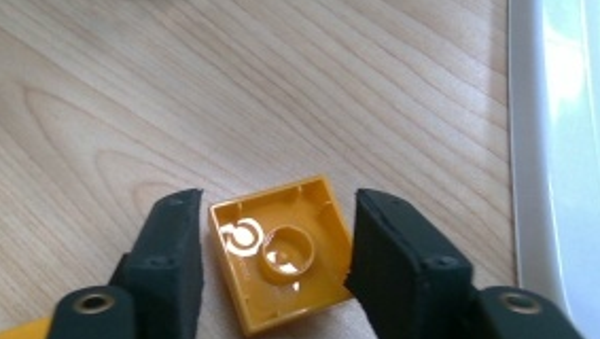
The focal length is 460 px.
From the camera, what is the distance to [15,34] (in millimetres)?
135

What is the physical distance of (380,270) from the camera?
0.085m

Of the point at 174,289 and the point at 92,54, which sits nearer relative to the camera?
the point at 174,289

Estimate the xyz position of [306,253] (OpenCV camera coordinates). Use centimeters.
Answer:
(0.1, 1.8, 9.9)

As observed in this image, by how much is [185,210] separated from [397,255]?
40mm

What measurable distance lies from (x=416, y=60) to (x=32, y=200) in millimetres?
128

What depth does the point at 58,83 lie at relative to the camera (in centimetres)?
13.1

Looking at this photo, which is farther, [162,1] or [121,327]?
[162,1]

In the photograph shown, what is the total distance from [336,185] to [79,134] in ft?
0.247

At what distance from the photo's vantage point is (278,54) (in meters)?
0.153

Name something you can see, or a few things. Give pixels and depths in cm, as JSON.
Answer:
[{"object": "small orange brick", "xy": [280, 257], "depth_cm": 9.8}]

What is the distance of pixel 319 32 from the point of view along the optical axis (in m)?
0.161

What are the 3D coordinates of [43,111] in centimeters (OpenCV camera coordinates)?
(-7.4, -1.7, 12.6)

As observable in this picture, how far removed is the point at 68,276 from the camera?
0.354 feet

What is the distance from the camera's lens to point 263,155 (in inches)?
5.32

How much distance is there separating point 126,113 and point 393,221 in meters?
0.086

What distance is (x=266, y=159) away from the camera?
13.5 centimetres

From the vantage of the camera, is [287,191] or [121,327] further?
[287,191]
